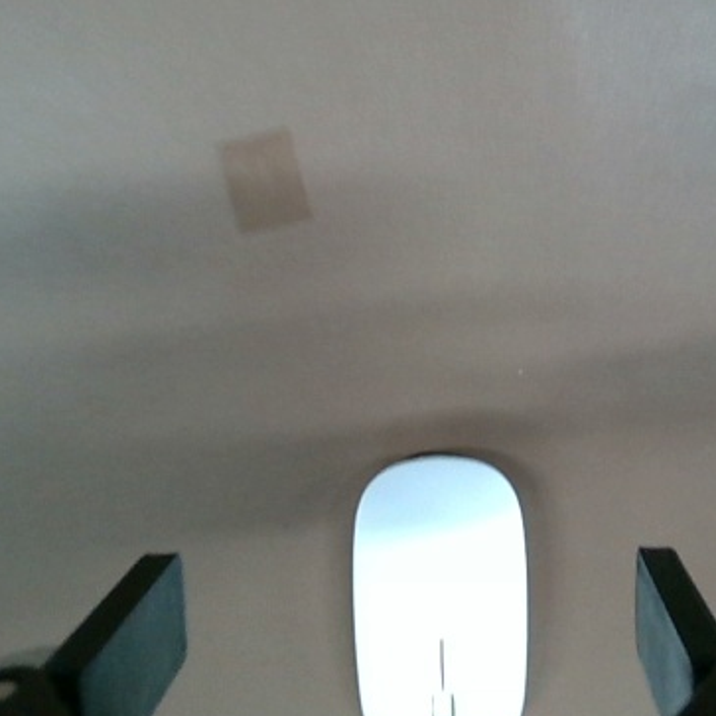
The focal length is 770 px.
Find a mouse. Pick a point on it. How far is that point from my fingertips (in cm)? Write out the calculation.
Where the fingertips would meet: at (413, 565), depth ≈ 16.4 cm
Mouse: at (440, 525), depth ≈ 25.9 cm
Forward = object depth − fingertip depth = 25.9 − 16.4 = 9.5 cm
Right of the fingertips ≈ 0.3 cm
Down from the fingertips ≈ 2.2 cm
Distance = √(forward² + right² + down²) = √(9.5² + 0.3² + 2.2²) = 9.8 cm
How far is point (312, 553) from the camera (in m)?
0.273
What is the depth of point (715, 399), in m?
0.269
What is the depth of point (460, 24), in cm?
24.1
